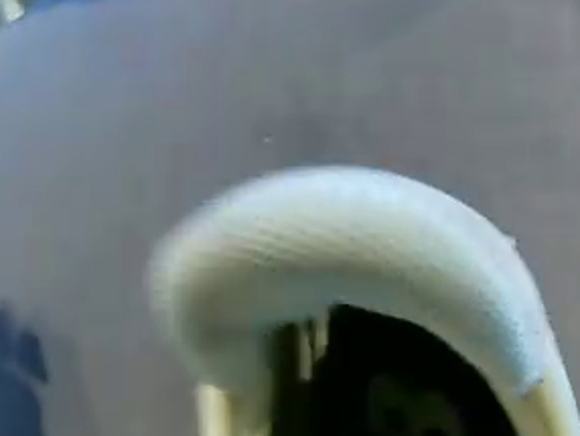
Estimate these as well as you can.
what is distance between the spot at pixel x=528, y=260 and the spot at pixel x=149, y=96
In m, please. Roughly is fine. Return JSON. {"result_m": 0.22}
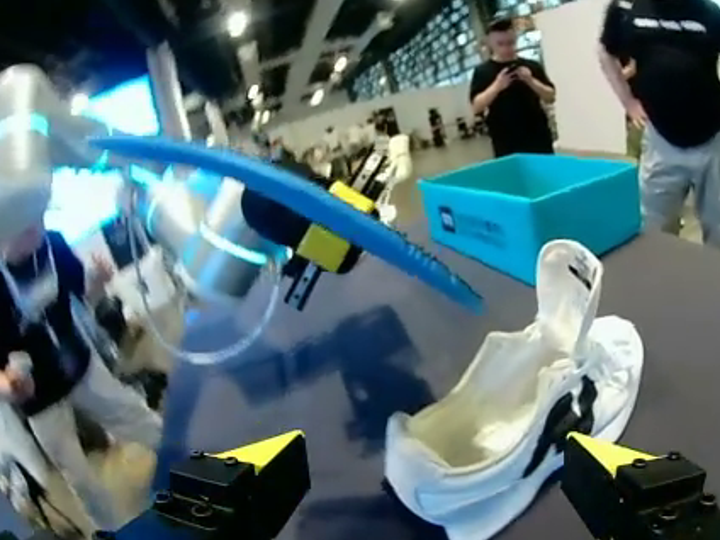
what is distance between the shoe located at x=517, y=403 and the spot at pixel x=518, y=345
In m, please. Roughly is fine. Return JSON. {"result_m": 0.05}
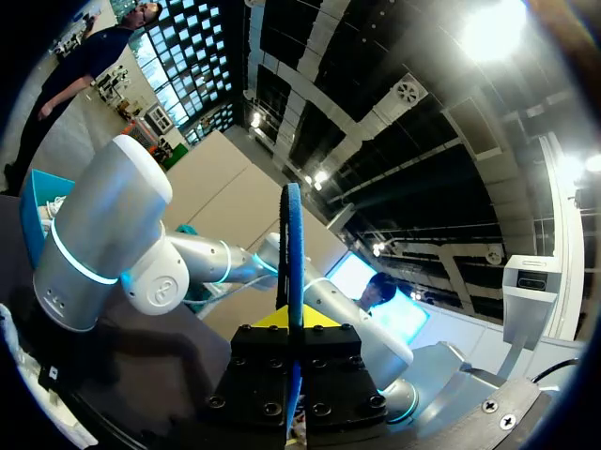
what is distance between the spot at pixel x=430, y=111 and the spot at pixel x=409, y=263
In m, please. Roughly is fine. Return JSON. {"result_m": 6.57}
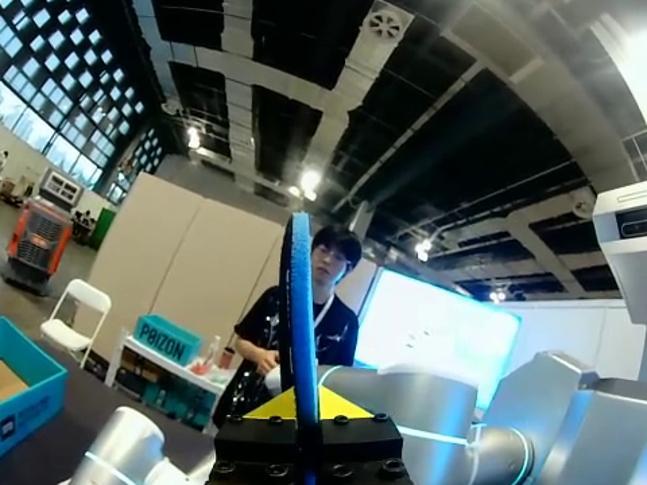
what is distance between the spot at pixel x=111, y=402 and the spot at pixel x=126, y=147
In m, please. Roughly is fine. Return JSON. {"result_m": 7.56}
